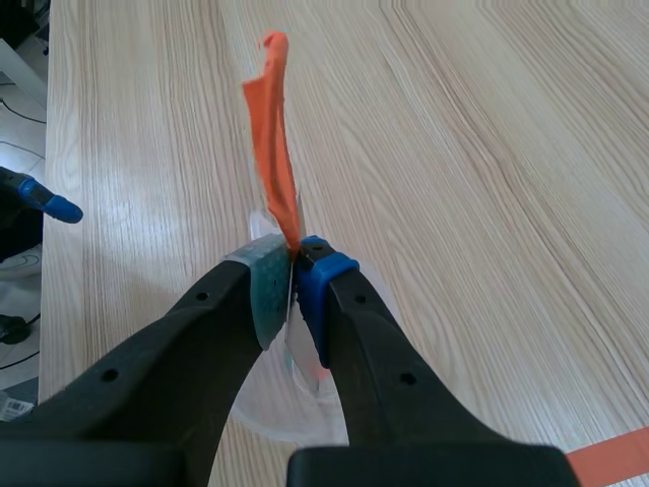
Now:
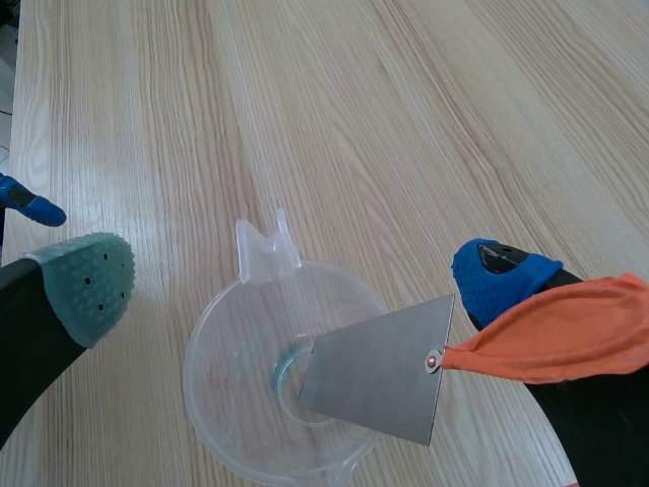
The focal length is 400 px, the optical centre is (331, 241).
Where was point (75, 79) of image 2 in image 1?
[101, 87]
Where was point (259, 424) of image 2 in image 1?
[275, 400]
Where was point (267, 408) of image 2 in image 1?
[282, 385]
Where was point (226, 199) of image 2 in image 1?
[242, 195]
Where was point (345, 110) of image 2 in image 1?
[353, 107]
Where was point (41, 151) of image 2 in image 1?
[72, 155]
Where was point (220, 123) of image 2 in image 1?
[235, 123]
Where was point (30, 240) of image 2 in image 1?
[66, 236]
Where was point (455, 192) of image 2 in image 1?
[457, 183]
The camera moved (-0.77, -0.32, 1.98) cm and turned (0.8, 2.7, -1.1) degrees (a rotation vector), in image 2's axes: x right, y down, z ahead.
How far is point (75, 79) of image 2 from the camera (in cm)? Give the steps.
In image 1: (101, 87)
Lens distortion: small
With the camera's turn undone = (101, 87) rotated by (-0.8, -2.7, 1.1) degrees = (80, 84)
Parallax in x = 80 - 75 = 5 px, too small to triangulate
Estimated depth ≈ 38.4 cm
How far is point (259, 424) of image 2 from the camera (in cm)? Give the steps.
In image 1: (275, 400)
Lens distortion: small
With the camera's turn undone = (275, 400) rotated by (-0.8, -2.7, 1.1) degrees = (252, 406)
Parallax in y = 406 - 424 = -18 px
Pixels from centre = 406 - 241 = 165 px
Depth = (focal length * move down - pixels from centre * move ahead) / parallax = (400 * (-0.32) - 165 * 1.98) / (-18) = (-128 - 326.7) / (-18) = -454.7 / (-18) = 25.3 cm
